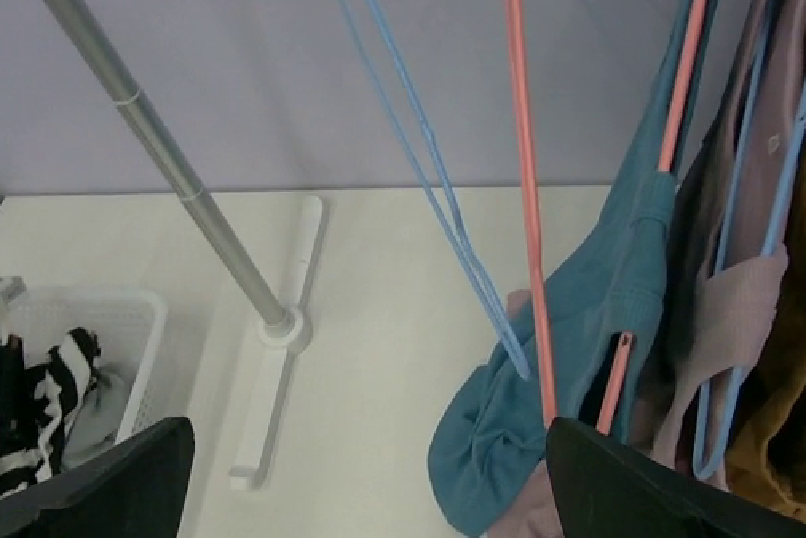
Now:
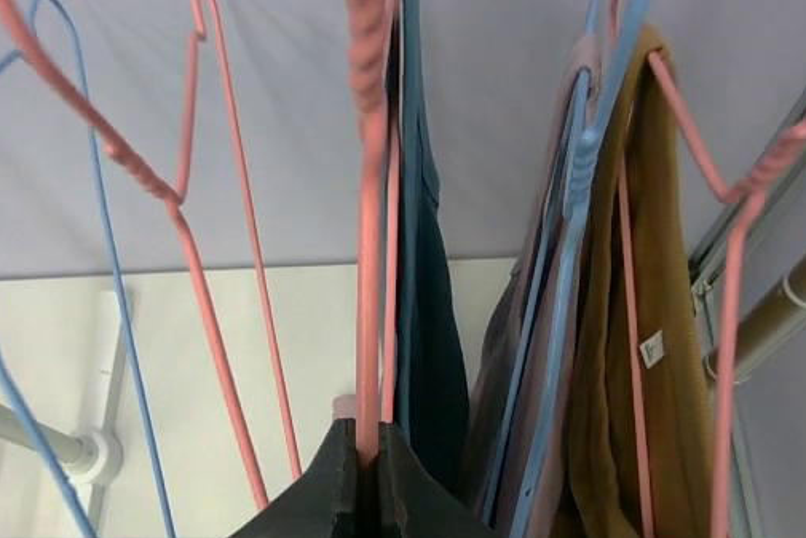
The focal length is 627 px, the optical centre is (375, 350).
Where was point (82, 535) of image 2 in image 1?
[276, 394]
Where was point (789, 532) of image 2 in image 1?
out of view
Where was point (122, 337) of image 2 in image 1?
[319, 237]
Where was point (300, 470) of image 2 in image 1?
[472, 353]
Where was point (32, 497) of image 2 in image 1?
[232, 359]
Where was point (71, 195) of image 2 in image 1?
[302, 99]
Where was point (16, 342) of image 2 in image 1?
hidden
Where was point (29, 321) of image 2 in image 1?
[240, 224]
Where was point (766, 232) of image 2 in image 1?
out of view
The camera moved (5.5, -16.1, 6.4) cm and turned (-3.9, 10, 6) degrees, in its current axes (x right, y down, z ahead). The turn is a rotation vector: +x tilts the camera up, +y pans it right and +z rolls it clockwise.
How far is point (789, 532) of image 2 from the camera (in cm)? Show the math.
Same point in image 1: out of view, so can't triangulate
Depth by eye ≈ 51.7 cm
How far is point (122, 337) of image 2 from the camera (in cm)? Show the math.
Same point in image 1: (319, 237)
Lens distortion: small
Corrected for the turn = (319, 237) rotated by (3.9, -10, -6) degrees = (190, 200)
Disparity in y = 200 − 337 = -137 px
Pixels from centre = 200 − 350 = -150 px
Depth = (focal length × move down − pixels from centre × move ahead) ÷ disparity = (627 × (-16.1) − (-150) × 6.4) ÷ (-137) = (-10094.7 − (-960)) ÷ (-137) = -9134.7 ÷ (-137) = 66.7 cm
